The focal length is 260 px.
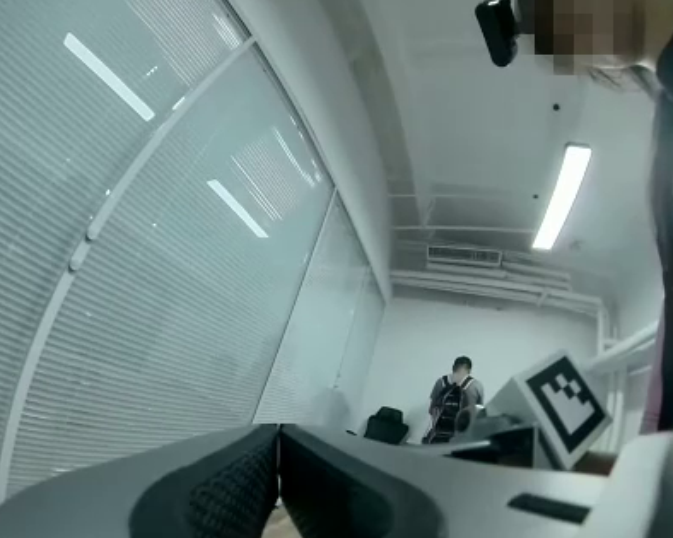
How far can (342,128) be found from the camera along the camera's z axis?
7.338 feet

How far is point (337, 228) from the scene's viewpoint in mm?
2308

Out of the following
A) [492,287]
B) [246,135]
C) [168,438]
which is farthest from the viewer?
[492,287]

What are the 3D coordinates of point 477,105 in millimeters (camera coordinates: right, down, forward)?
(1453, -1614, 2325)

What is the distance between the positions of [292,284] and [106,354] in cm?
121.2

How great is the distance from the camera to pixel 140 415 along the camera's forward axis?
2.432 ft

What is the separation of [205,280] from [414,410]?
139.37 inches

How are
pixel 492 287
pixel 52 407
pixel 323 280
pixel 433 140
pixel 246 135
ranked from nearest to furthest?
pixel 52 407 → pixel 246 135 → pixel 323 280 → pixel 433 140 → pixel 492 287

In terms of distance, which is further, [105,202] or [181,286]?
[181,286]

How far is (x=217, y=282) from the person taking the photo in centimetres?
112.5

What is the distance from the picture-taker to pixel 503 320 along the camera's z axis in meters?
3.752

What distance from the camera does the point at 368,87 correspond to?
2.495 meters

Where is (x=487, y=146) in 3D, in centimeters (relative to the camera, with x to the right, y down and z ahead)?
(169.2, -134.2, 266.0)

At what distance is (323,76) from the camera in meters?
1.891

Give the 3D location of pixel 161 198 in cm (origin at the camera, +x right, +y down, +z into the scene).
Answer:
(-65.5, -28.9, 83.1)

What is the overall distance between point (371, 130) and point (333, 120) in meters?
1.002

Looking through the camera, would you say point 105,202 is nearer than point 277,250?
Yes

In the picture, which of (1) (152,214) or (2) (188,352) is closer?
(1) (152,214)

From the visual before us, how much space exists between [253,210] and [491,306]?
3935mm

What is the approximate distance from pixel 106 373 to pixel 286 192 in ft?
4.523

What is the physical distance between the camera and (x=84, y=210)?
567mm

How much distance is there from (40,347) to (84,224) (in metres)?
0.422

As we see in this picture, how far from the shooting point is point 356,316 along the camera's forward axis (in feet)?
9.607
